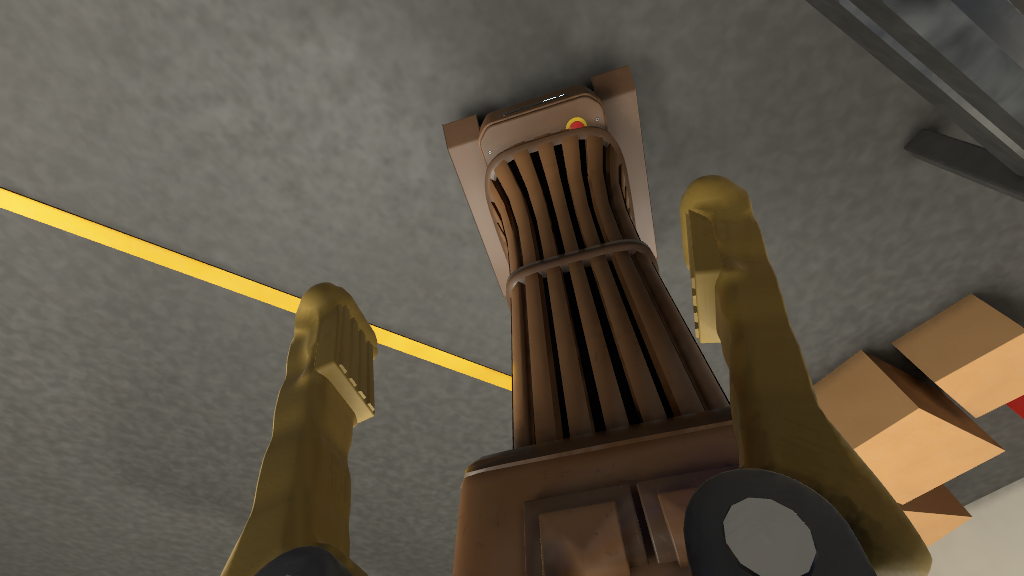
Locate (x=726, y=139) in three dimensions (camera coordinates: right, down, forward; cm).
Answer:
(58.5, -40.5, 118.1)

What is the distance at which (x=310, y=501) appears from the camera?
3.08 inches

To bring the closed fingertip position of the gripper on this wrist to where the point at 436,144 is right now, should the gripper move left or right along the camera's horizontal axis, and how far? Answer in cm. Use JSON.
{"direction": "left", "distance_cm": 20.6}

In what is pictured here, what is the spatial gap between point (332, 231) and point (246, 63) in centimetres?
47.0

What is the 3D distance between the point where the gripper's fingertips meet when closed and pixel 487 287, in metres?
1.31

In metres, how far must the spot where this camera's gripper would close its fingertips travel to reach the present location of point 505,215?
0.81

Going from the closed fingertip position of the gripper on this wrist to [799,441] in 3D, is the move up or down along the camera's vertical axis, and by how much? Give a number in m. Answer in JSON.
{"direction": "down", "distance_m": 0.027}

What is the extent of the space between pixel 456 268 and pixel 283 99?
2.144ft

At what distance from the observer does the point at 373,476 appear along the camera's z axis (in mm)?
2057

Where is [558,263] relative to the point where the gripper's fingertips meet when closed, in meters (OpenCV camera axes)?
(0.076, -0.035, 0.575)

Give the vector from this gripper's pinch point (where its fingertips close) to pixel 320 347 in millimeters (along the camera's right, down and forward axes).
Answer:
(-50, 21, -24)

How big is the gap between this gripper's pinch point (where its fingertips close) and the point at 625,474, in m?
0.31

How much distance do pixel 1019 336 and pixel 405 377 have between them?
2.02 meters

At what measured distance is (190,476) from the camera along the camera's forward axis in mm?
2035

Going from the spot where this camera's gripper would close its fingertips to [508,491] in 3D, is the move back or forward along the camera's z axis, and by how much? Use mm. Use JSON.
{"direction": "forward", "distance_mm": 261}

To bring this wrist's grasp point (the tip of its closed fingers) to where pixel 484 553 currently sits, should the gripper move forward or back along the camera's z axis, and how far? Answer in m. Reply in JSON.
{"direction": "forward", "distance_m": 0.223}

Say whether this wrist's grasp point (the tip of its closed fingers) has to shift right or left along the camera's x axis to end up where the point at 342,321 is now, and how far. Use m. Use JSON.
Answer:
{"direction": "left", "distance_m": 0.049}

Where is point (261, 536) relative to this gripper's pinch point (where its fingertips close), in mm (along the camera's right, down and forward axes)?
(-42, 47, -63)

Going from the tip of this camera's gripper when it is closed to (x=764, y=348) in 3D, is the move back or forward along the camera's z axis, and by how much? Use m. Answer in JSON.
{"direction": "back", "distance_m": 0.063}

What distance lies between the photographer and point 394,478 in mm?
2069
